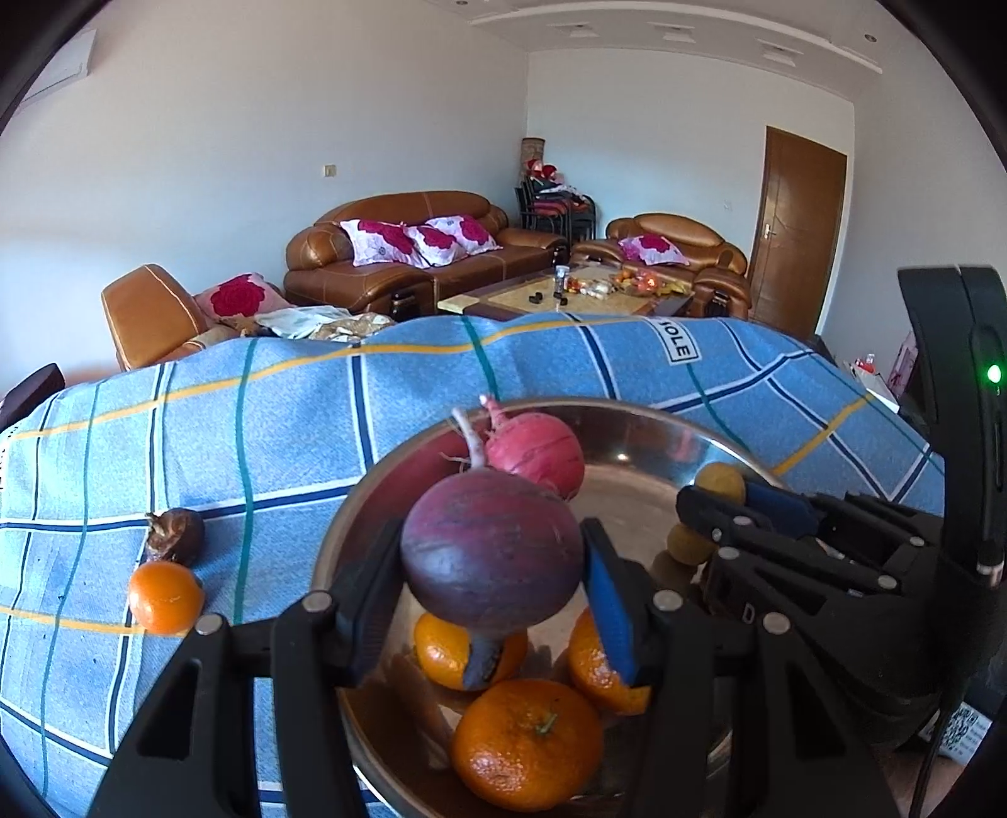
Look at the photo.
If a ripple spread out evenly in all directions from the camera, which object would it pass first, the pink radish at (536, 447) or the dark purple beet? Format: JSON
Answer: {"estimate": "the dark purple beet"}
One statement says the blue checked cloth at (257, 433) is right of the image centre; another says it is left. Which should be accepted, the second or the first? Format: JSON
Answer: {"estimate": "the second"}
